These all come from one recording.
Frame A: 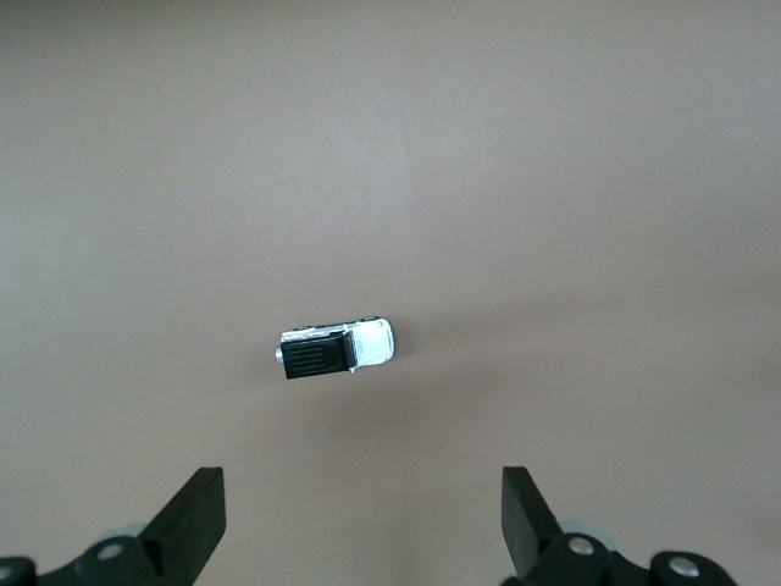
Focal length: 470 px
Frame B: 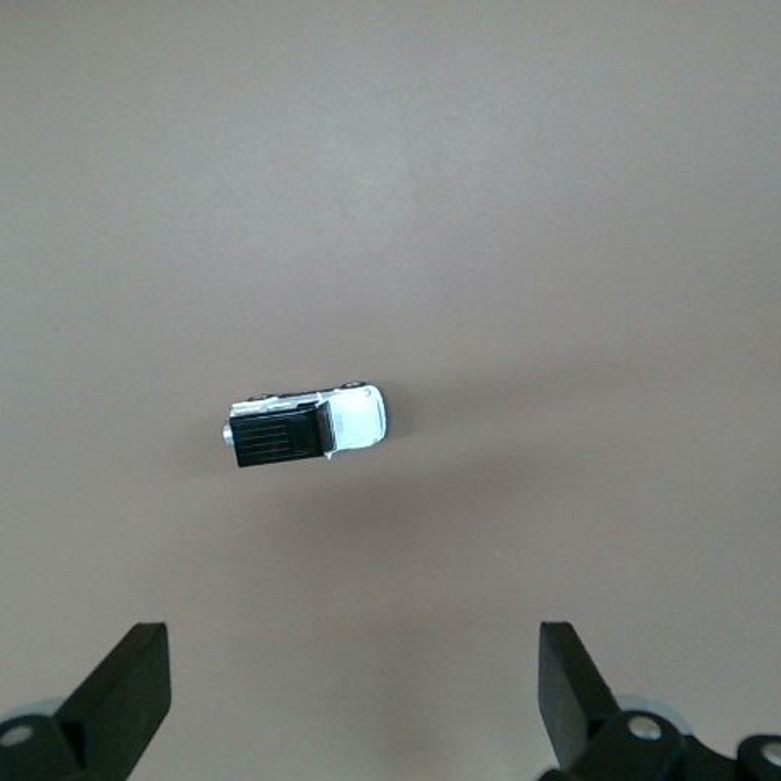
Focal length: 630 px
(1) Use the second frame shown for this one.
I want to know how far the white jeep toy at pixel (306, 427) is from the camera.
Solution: 19.7 inches
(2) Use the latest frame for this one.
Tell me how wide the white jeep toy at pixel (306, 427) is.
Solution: 2.1 inches
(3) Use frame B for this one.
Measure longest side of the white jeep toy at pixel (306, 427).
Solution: 5.3 inches
